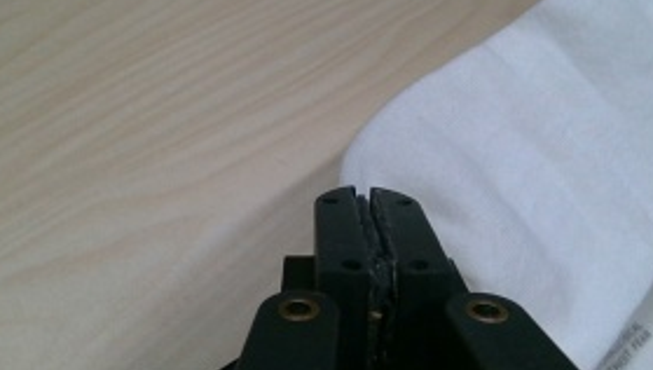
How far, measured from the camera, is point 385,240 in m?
0.089

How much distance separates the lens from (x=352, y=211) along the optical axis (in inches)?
3.73

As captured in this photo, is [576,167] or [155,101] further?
[155,101]

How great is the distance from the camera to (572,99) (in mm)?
140

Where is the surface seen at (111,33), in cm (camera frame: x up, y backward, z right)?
(6.8, -23.0, -9.7)

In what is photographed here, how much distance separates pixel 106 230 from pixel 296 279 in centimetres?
11.8

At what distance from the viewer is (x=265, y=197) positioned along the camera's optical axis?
0.194m

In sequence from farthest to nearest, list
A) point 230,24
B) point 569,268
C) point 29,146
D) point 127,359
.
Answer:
point 230,24 → point 29,146 → point 127,359 → point 569,268

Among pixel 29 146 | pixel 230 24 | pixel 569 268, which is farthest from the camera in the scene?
pixel 230 24

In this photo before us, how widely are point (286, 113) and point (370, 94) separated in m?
0.041

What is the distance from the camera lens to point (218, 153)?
20.2 cm

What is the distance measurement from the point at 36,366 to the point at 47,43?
0.464ft

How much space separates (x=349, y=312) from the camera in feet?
0.254

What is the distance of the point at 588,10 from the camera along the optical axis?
149 millimetres

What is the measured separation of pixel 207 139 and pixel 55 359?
9.6 centimetres

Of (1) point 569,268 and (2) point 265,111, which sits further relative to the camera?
(2) point 265,111

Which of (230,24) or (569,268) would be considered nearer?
(569,268)

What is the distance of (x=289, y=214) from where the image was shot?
0.192 metres

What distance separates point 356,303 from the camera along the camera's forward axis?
0.254 ft

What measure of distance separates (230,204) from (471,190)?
0.102 m

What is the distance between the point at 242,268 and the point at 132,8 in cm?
14.3

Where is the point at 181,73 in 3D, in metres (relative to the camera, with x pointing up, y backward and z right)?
(0.048, -0.223, -0.063)

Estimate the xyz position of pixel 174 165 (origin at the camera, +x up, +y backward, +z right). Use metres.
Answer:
(0.008, -0.197, -0.059)
